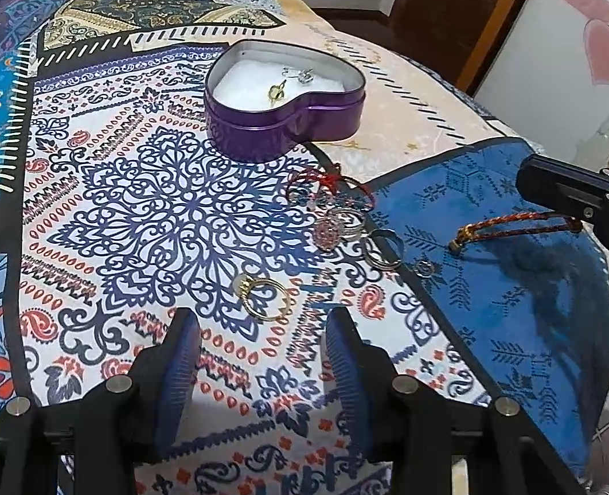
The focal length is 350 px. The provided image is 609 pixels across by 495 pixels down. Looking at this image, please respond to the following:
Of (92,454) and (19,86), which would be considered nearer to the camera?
(92,454)

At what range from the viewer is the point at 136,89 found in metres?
0.212

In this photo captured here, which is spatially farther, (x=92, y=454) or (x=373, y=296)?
(x=373, y=296)

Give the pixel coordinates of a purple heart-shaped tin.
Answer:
(283, 106)

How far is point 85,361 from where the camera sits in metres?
0.097

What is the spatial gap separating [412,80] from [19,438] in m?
0.327

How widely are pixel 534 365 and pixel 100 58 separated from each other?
350 millimetres

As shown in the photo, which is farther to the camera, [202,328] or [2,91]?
[2,91]

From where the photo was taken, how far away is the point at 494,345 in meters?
0.144

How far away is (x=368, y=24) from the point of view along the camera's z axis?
5.918 feet

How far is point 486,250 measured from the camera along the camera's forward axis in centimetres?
17.7

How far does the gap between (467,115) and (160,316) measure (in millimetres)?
264

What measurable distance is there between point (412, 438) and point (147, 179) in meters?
0.169

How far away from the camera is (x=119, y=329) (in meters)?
0.108

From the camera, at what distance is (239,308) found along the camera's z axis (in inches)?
5.61

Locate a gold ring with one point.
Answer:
(263, 298)

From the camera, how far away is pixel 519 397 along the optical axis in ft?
0.416

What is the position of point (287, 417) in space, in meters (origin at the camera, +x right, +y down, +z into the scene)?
(-0.005, 0.061, 0.117)

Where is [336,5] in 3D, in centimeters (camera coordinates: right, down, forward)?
(22.2, -136.9, 166.9)
